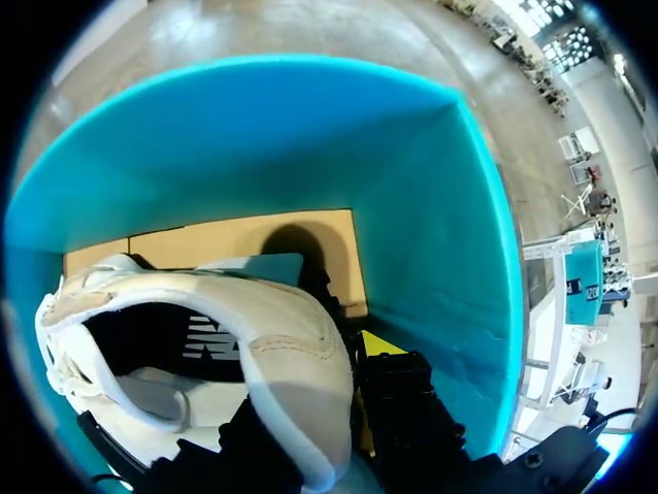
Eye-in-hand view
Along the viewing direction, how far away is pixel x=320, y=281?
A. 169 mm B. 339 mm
A

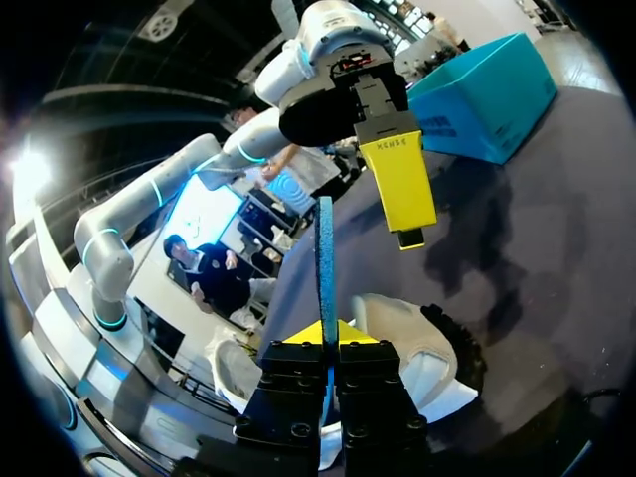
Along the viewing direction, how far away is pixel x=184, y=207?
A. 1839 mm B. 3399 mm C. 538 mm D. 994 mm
A

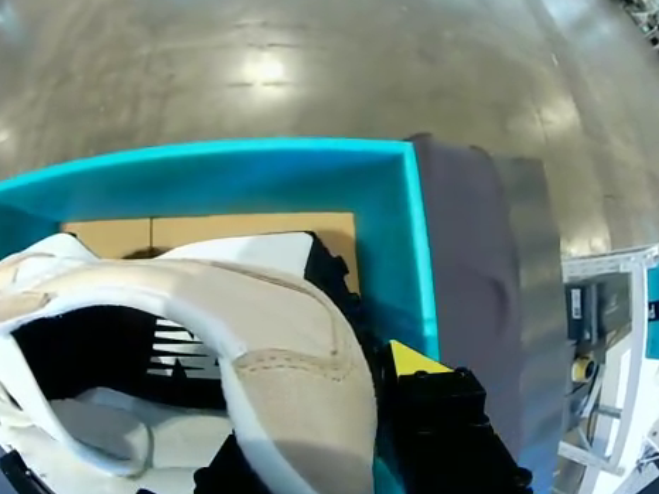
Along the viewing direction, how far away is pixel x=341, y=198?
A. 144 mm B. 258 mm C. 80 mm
B

